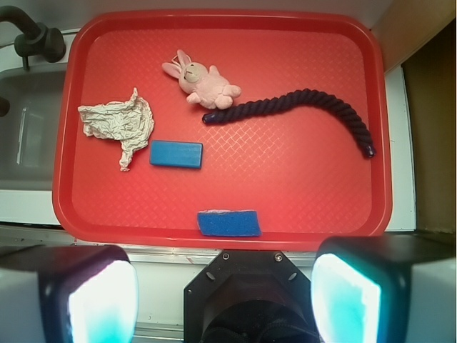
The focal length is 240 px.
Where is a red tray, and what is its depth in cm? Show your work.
Pixel: (300, 186)
Edges: (60, 125), (388, 133)
Apparent size = √((388 − 60)² + (133 − 125)²) = 328 px
Actual size ≈ 42.5 cm
Depth = focal length × actual size ÷ apparent size = 240 × 42.5 ÷ 328 = 31.1 cm
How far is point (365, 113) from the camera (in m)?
0.299
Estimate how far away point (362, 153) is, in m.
0.294
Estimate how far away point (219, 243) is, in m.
0.275
